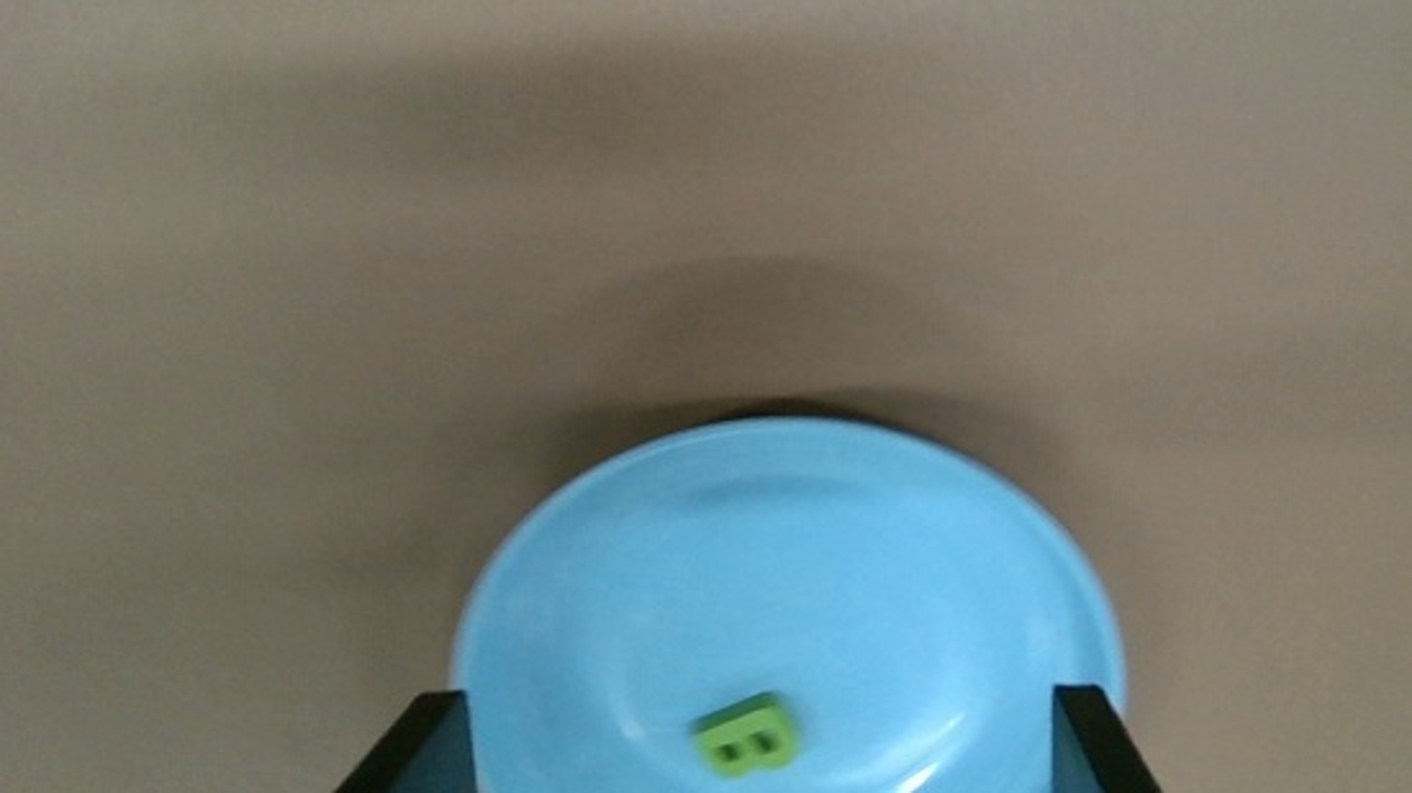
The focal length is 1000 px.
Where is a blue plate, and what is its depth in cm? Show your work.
Pixel: (761, 660)
Opposite edges: (460, 685), (1123, 685)
Size in pixels = 1123 - 460 = 663 px
Physical size: about 19.5 cm
Depth = focal length * physical size / size in pixels = 1000 * 19.5 / 663 = 29.4 cm
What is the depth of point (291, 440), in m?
0.287
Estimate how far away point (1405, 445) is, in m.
0.294
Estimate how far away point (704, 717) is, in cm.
31.9
